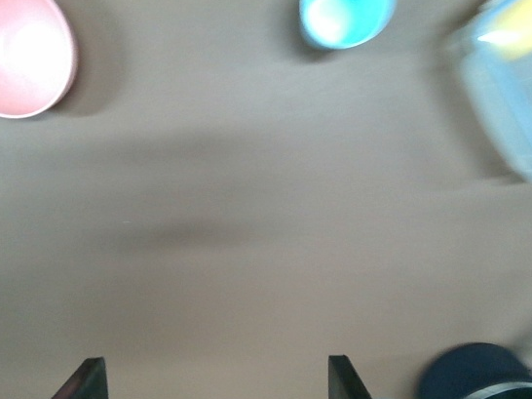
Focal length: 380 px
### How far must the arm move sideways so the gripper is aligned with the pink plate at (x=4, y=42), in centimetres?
24.7 to the left

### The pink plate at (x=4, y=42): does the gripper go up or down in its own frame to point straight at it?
up

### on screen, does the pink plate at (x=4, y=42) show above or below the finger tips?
above

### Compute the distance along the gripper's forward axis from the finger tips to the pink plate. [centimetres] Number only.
27.2

